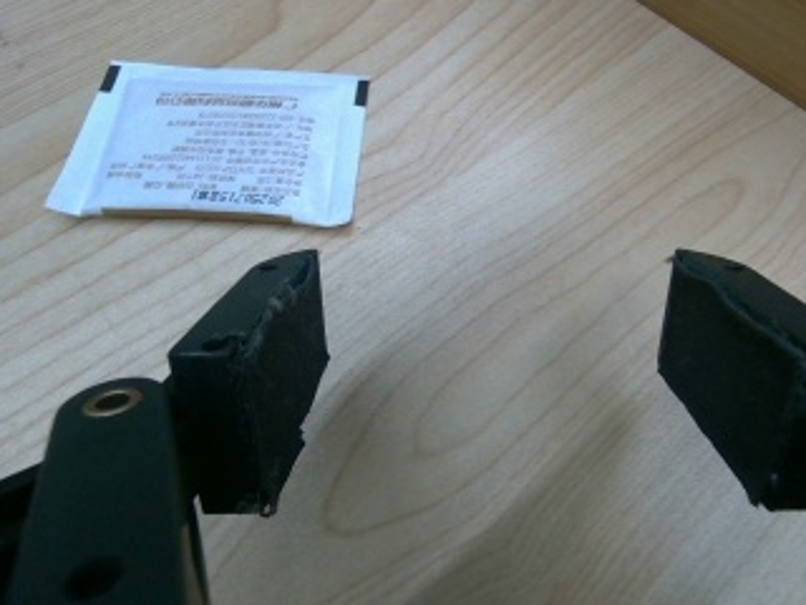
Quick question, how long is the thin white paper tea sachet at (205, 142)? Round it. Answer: Around 7 cm
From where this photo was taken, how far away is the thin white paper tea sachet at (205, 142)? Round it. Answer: Around 14 cm
